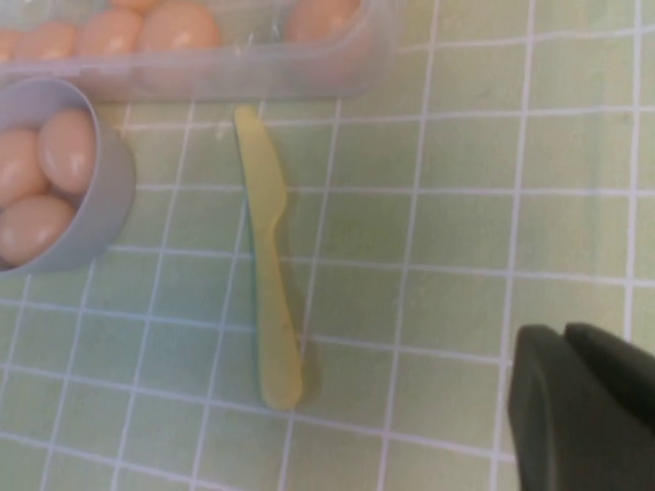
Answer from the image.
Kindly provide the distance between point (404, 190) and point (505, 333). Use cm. 8.5
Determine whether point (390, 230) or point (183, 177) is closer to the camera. point (390, 230)
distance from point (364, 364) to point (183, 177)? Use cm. 15.8
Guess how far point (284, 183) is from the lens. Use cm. 33.4
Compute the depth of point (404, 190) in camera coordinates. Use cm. 30.9
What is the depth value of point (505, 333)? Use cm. 27.3
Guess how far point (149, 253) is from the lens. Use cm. 36.0
